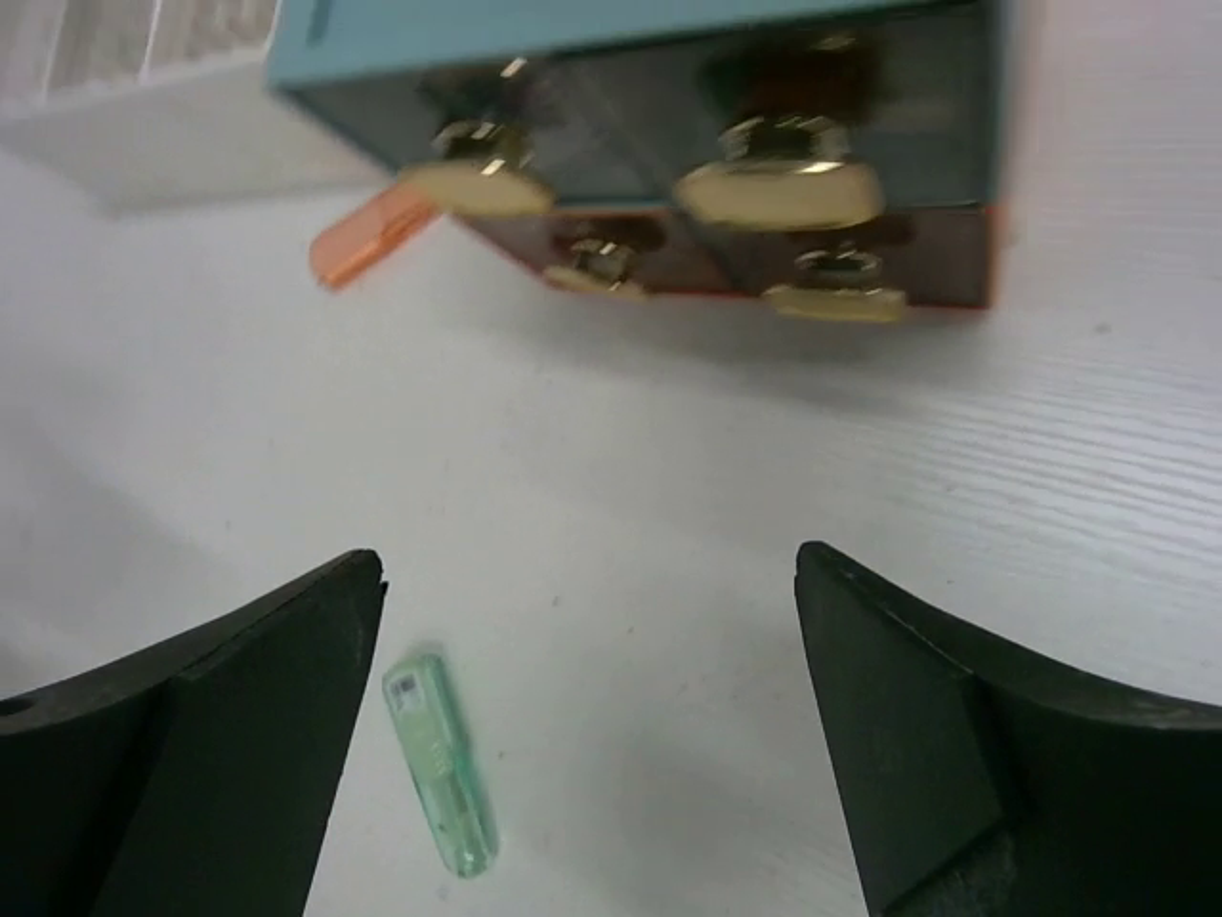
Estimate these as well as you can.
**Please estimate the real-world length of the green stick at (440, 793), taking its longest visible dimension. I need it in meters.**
around 0.086 meters

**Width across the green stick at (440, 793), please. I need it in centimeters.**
around 2.4 centimeters

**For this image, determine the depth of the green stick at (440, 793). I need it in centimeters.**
around 28.4 centimeters

